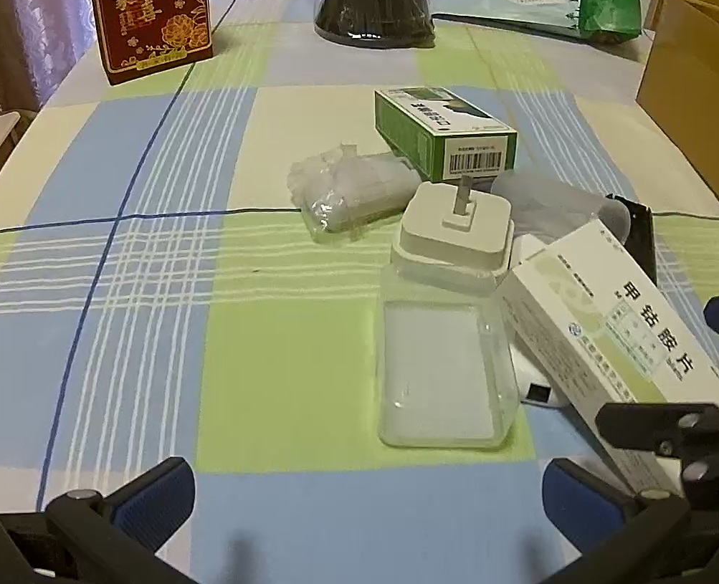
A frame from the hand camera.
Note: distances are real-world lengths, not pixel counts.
How far is the spot at (50, 242) away from the spot at (152, 327)?
Around 11.2 cm.
Estimate how far from the lens the spot at (152, 327) is.
Close to 25.7 cm.
What distance separates the spot at (73, 410) from the spot at (464, 250)?
Around 20.7 cm.
In three-dimensional space, how far apart are the spot at (479, 413) and the spot at (649, 246)?
Close to 17.9 cm.
What's the depth of the spot at (649, 246) in this frame?
It's roughly 30.8 cm from the lens.
Which is closest to the camera between the spot at (73, 410) and the spot at (464, 250)?
Closer: the spot at (73, 410)
